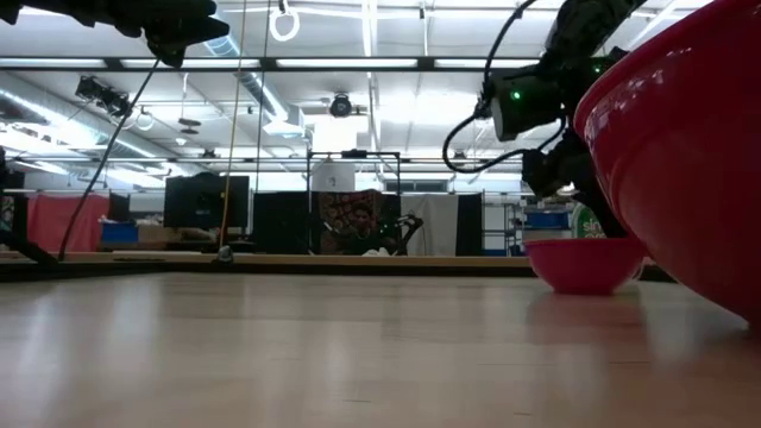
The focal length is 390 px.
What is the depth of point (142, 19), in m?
0.405
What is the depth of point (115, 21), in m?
0.387
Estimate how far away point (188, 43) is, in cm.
42.7
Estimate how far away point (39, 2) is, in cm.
37.7
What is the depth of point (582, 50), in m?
0.415
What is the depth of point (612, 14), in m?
0.399
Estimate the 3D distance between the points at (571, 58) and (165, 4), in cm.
41.9
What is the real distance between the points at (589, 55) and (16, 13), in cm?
60.1
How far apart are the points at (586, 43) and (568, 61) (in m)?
0.035
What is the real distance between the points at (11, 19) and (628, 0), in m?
0.630
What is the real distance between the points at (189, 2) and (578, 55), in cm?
40.3
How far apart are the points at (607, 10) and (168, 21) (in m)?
0.464
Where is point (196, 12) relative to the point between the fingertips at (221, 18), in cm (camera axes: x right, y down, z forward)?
-1.4, 0.7, -2.5
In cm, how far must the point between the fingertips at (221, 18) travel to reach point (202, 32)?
3.4
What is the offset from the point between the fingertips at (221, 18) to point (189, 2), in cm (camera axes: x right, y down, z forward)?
-1.8, 0.1, -3.1
